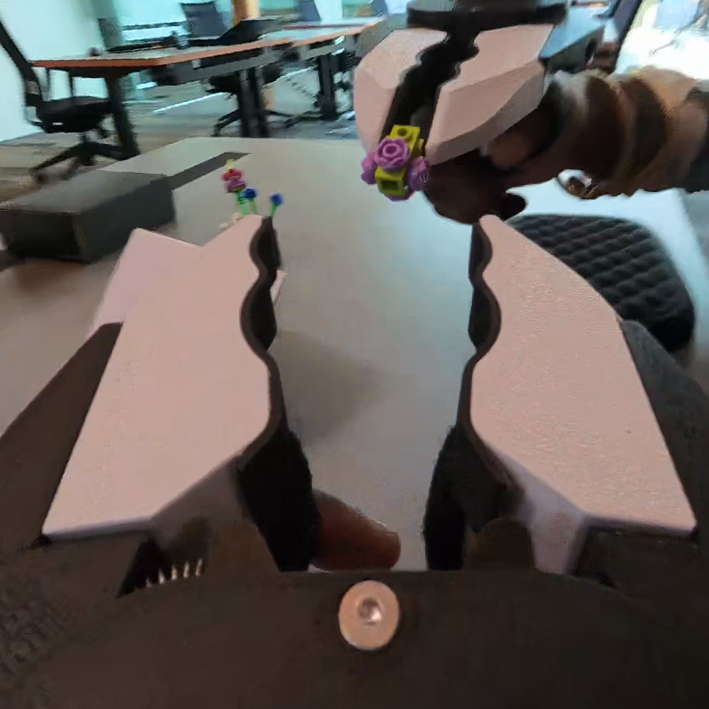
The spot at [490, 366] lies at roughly 8.3 cm from the camera.
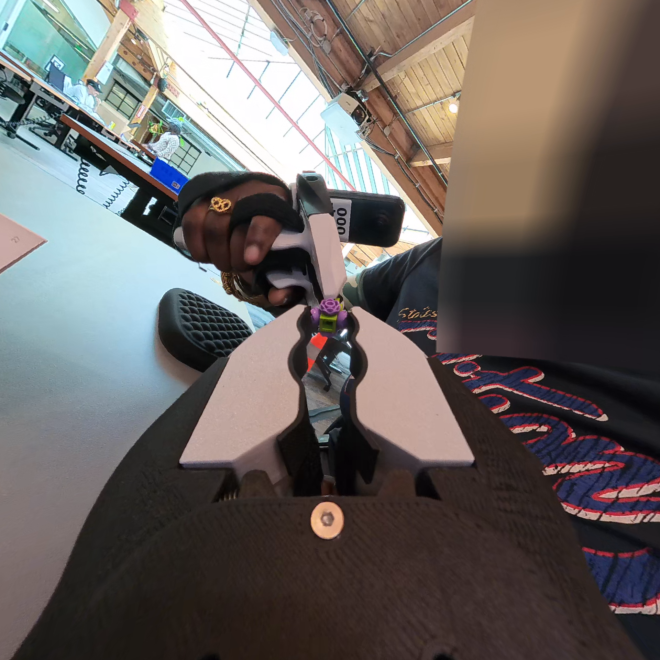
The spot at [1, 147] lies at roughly 47.2 cm from the camera.
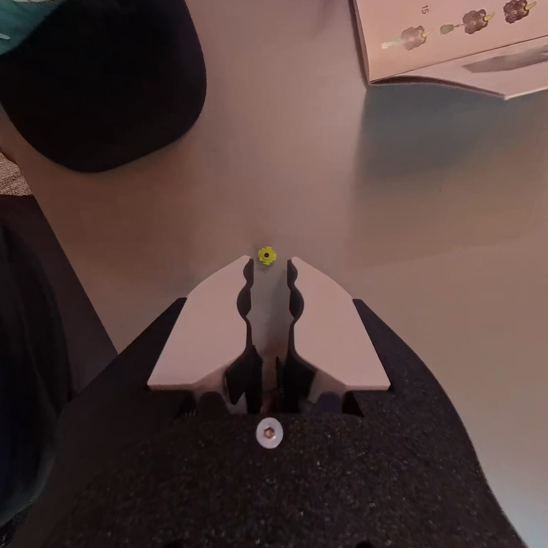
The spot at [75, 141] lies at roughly 14.2 cm from the camera.
